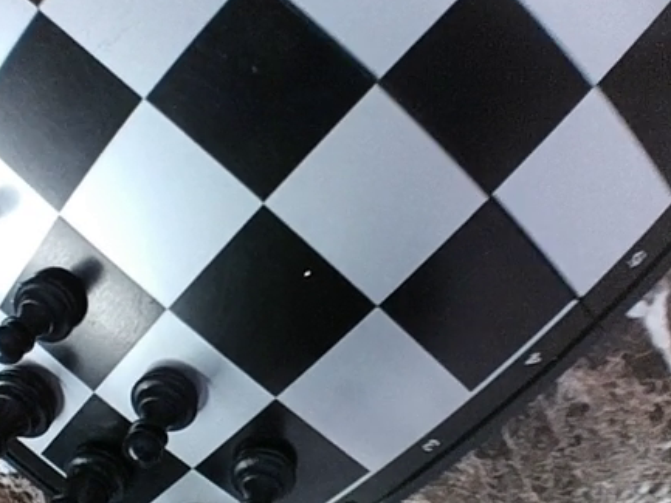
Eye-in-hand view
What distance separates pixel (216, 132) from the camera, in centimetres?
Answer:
approximately 9.9cm
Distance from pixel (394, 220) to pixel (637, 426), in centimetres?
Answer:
approximately 10.8cm
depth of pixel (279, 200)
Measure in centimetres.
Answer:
approximately 10.3cm
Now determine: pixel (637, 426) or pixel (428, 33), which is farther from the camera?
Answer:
pixel (637, 426)
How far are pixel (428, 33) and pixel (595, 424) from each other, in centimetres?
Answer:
approximately 11.9cm
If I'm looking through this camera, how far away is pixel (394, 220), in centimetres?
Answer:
approximately 10.4cm
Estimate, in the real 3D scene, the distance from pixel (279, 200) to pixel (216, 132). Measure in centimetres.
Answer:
approximately 1.8cm
